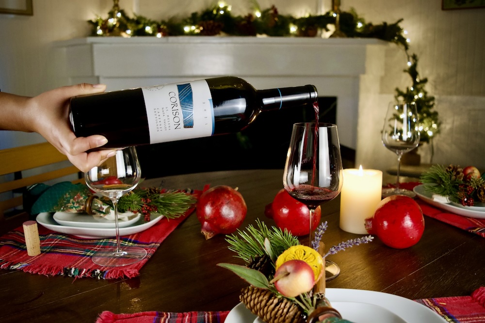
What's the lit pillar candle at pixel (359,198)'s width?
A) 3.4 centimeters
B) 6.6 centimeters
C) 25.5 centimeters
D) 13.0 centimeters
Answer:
B)
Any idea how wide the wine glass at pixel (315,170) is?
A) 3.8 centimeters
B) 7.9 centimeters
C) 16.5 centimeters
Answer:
B)
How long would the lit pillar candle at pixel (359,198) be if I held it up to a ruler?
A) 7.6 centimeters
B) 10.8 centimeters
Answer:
B)
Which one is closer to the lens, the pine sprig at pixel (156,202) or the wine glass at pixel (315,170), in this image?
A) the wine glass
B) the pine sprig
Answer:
A)
